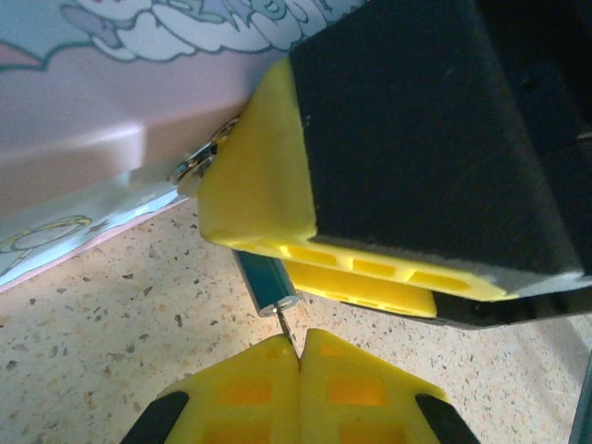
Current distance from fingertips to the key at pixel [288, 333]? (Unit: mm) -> Close to 8 mm.
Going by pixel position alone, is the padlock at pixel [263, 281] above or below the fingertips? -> The padlock at pixel [263, 281] appears above the fingertips in the picture.
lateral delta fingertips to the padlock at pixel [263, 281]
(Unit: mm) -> About 10 mm to the left.
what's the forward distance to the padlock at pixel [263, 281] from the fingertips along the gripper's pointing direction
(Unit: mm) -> Still 10 mm.
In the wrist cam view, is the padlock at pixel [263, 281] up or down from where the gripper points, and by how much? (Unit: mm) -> 16 mm up.
